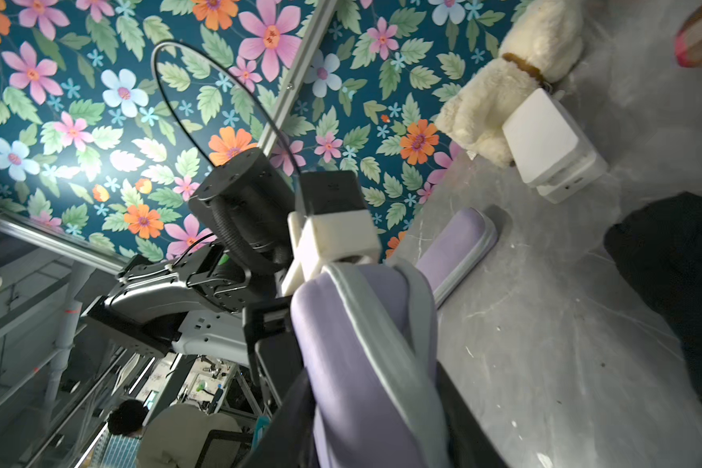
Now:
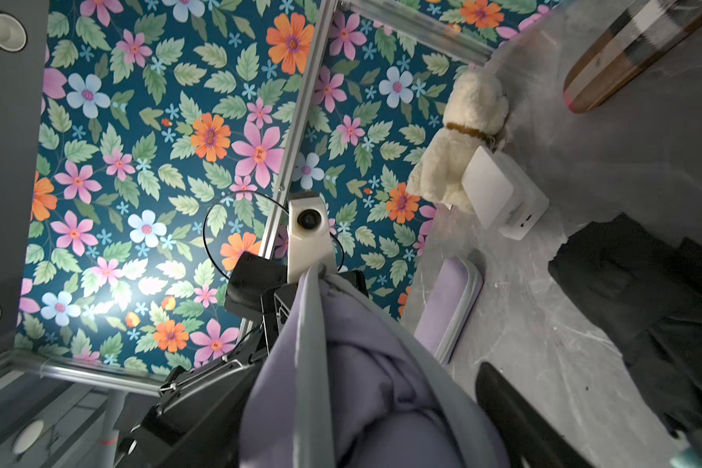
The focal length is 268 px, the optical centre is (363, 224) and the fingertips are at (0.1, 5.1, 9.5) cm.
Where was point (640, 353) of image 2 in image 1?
out of view
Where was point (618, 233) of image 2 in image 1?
out of view
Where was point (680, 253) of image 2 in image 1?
out of view
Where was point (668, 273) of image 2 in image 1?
out of view
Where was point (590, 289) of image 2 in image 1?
[664, 264]
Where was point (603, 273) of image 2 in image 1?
[693, 248]
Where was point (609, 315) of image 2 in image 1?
[682, 296]
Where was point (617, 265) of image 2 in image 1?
out of view
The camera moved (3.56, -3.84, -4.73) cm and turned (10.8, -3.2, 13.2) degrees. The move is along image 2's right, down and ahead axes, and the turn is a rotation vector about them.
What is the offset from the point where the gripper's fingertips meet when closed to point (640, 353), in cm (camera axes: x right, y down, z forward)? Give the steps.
Match in image 1: out of view, so can't triangulate
Depth ≈ 17.3 cm
Right of the camera ≈ 17.9 cm
Down from the camera ≈ 7.8 cm
From the fingertips = (right, down, depth) − fingertips = (17.9, 7.8, 17.3) − (0.1, 5.1, 9.5) = (17.8, 2.7, 7.8) cm
Between the fingers? no
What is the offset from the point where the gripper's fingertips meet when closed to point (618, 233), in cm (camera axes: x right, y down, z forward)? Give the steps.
Match in image 1: out of view, so can't triangulate
Depth ≈ 20.9 cm
Right of the camera = (x − centre x) × depth / focal length = (618 − 363) × 20.9 / 268 = 19.9 cm
Down from the camera = (y − centre y) × depth / focal length = (233 − 224) × 20.9 / 268 = 0.7 cm
From the fingertips = (right, down, depth) − fingertips = (19.9, 0.7, 20.9) − (0.1, 5.1, 9.5) = (19.8, -4.4, 11.4) cm
Between the fingers? no
